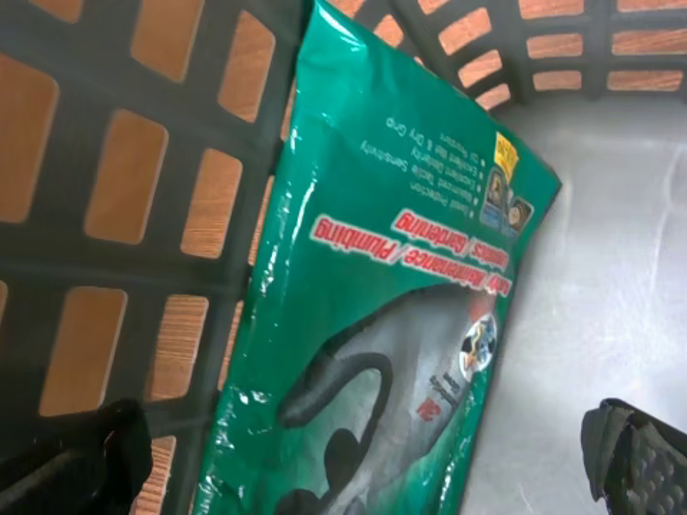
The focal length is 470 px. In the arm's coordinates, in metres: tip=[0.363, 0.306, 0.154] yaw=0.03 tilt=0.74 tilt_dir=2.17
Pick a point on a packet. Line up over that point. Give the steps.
Packet: pixel (415, 190)
Spot straight below the gripper: (487, 376)
Gap right in the image ~ -0.003 m
Gap up in the image ~ 0.059 m
Image right, in the arm's axes = (cos(yaw), sin(yaw)) = (cos(0.03), sin(0.03)) = (1.000, 0.030)
Image up, in the arm's axes = (-sin(yaw), cos(yaw)) = (-0.030, 1.000)
Move = gap right * image right + gap up * image up = -0.003 * (1.000, 0.030) + 0.059 * (-0.030, 1.000) = (-0.005, 0.059) m
Goal = tip + move = (0.363, 0.306) + (-0.005, 0.059) = (0.358, 0.365) m
Length of the move = sqrt((-0.005)**2 + 0.059**2) = 0.059 m
Lined up before the move (within 0.02 m)? 0.059 >= 0.02, so no
